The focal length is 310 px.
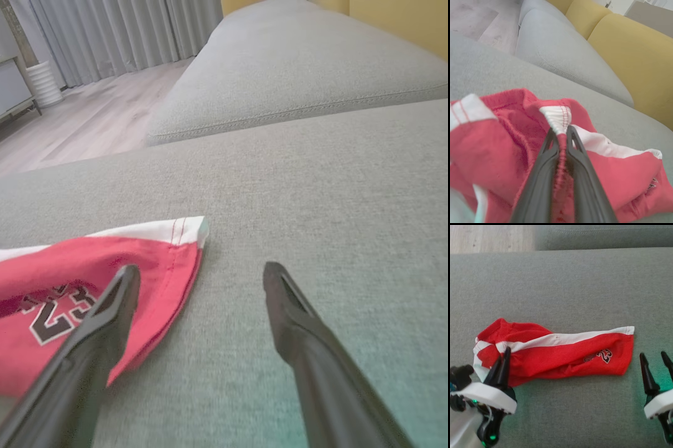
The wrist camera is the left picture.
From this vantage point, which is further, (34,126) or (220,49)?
(34,126)

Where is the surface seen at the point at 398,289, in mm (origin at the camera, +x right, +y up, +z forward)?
(81, -31, 147)

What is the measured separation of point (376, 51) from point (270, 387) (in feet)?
2.148

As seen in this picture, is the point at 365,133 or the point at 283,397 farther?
the point at 365,133

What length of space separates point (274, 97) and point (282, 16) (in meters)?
0.972

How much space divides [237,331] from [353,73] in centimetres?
52.6

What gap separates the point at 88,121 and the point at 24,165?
0.619 m

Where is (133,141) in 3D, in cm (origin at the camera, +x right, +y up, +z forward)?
(-47.7, 43.3, 160.7)

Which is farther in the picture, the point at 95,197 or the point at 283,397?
the point at 95,197

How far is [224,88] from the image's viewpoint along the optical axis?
1.948ft

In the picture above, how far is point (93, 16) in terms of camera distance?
10.534 feet

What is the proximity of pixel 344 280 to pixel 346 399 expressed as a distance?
0.332 feet

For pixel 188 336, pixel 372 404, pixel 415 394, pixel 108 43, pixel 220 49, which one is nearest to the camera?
pixel 372 404

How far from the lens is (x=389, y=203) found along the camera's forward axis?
19.5cm

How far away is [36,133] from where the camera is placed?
2.205 meters

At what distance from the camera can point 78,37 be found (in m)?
3.326

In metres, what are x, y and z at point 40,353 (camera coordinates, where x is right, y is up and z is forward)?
(-0.082, -0.058, 0.126)

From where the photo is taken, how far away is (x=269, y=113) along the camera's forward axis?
522 mm

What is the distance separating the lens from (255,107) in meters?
0.533

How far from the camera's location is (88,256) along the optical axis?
16.0 centimetres

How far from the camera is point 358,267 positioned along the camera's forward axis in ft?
0.525

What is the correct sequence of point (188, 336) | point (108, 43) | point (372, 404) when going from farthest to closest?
point (108, 43), point (188, 336), point (372, 404)

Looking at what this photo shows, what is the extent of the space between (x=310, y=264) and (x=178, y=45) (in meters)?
3.726
